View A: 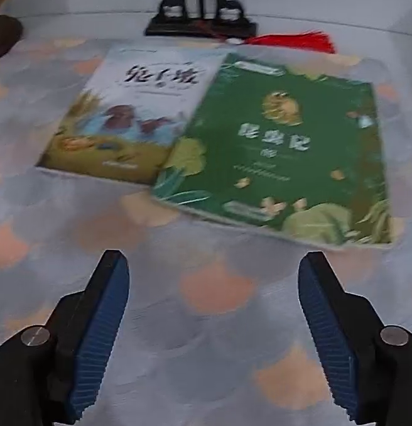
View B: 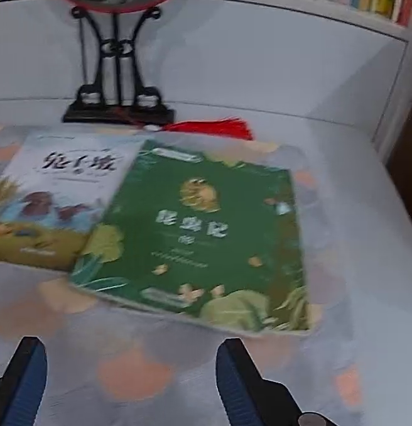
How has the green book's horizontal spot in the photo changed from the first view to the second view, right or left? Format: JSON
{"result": "left"}
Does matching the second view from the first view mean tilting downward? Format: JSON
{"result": "no"}
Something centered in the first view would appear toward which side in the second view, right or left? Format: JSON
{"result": "left"}
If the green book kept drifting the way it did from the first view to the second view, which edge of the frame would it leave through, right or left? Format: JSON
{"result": "left"}
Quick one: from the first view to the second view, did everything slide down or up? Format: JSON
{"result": "down"}
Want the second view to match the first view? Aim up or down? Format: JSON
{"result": "down"}
